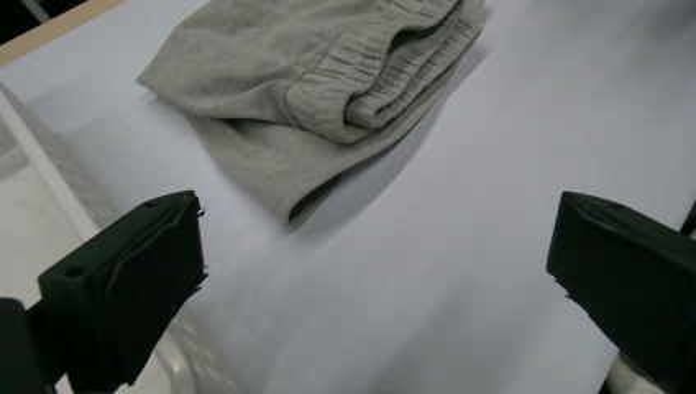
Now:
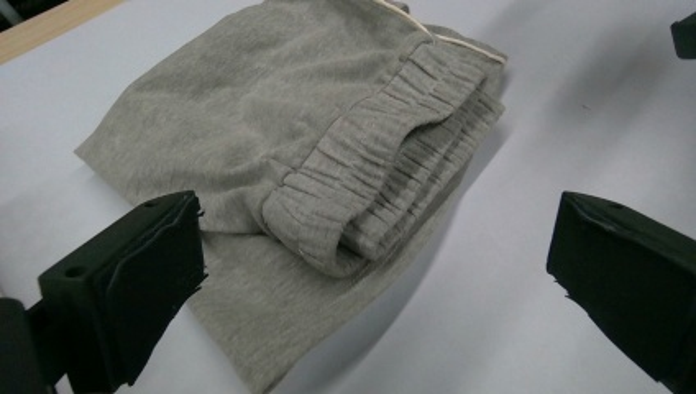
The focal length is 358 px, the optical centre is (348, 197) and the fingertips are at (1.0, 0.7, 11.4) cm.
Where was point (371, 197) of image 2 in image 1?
[370, 82]
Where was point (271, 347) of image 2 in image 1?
[296, 182]
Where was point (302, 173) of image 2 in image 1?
[316, 72]
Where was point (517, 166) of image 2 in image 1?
[495, 74]
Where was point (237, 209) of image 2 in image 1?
[267, 100]
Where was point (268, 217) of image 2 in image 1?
[291, 100]
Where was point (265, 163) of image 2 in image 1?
[287, 67]
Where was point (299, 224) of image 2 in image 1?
[315, 99]
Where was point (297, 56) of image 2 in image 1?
[311, 2]
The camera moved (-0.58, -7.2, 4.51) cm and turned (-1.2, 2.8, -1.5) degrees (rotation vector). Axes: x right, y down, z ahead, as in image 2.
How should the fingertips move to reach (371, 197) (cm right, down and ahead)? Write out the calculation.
Match in image 1: (370, 82)
Lens distortion: small
With the camera's turn undone = (370, 82) rotated by (1.2, -2.8, 1.5) degrees = (356, 74)
Disparity in y = 74 - 197 = -123 px
Pixels from centre = 74 - 197 = -123 px
Depth = (focal length · move down - pixels from centre · move ahead) / disparity = (358 · (-7.2) - (-123) · 4.51) / (-123) = (-2577.6 - (-554.73)) / (-123) = -2022.87 / (-123) = 16.4 cm
Right of the camera = (x - centre x) · depth / focal length = (371 - 348) · 16.4 / 358 = 1.1 cm
Down from the camera = (y - centre y) · depth / focal length = (197 - 197) · 16.4 / 358 = 0.0 cm
Offset = (right, down, depth) - fingertips = (1.1, 0.0, 16.4) - (1.0, 0.7, 11.4) = (0.1, -0.7, 5.0) cm
If I closed now, would that point be between the fingertips? no
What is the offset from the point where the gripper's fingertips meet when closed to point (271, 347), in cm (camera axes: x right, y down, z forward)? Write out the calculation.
Match in image 1: (296, 182)
Lens distortion: small
With the camera's turn undone = (296, 182) rotated by (1.2, -2.8, 1.5) degrees = (278, 173)
Disparity in y = 173 - 347 = -174 px
Pixels from centre = 173 - 197 = -24 px
Depth = (focal length · move down - pixels from centre · move ahead) / disparity = (358 · (-7.2) - (-24) · 4.51) / (-174) = (-2577.6 - (-108.24)) / (-174) = -2469.36 / (-174) = 14.2 cm
Right of the camera = (x - centre x) · depth / focal length = (271 - 348) · 14.2 / 358 = -3.1 cm
Down from the camera = (y - centre y) · depth / focal length = (347 - 197) · 14.2 / 358 = 5.9 cm
Offset = (right, down, depth) - fingertips = (-3.1, 5.9, 14.2) - (1.0, 0.7, 11.4) = (-4.1, 5.2, 2.8) cm
If I closed now, would that point be between the fingertips? no
